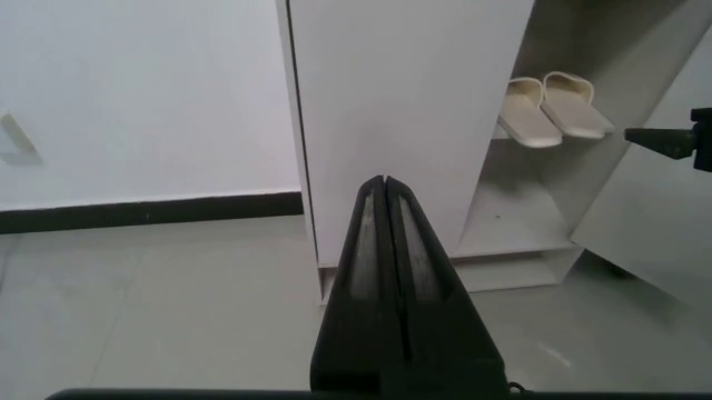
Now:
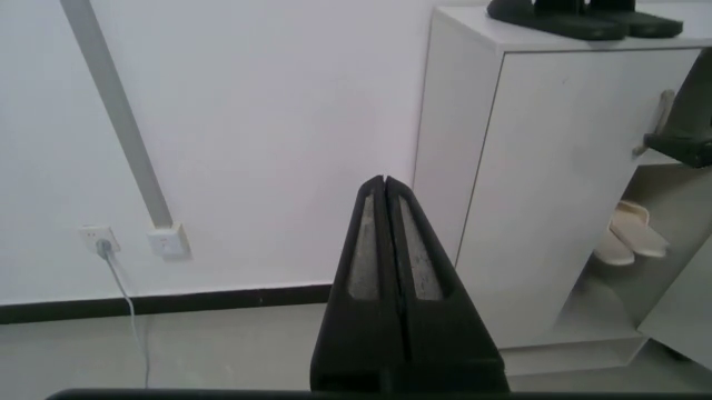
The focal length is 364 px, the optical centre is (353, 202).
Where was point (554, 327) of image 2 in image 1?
[472, 238]
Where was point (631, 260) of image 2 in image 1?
[557, 141]
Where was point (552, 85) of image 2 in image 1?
out of view
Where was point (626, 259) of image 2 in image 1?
[550, 140]
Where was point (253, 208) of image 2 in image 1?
[95, 91]
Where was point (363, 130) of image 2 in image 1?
out of view
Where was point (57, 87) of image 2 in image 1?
out of view
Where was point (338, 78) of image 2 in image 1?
out of view
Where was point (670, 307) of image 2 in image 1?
[607, 206]
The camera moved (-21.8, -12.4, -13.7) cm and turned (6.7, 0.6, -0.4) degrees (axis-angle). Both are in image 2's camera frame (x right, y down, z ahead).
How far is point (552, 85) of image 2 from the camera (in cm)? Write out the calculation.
Same point in image 1: out of view, so can't triangulate
Depth by eye ≈ 38.0 cm
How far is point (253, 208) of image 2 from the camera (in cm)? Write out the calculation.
Same point in image 1: (95, 91)
Lens distortion: small
Without the rotation = (95, 91) rotated by (-6.7, -0.6, 0.4) degrees = (97, 134)
Shift in x = 97 - 253 = -156 px
Pixels from centre = 97 - 353 = -256 px
Depth = (focal length · move right - pixels from centre · move ahead) / shift = (364 · (-21.8) - (-256) · (-13.7)) / (-156) = (-7935.2 - 3507.2) / (-156) = -11442.4 / (-156) = 73.3 cm
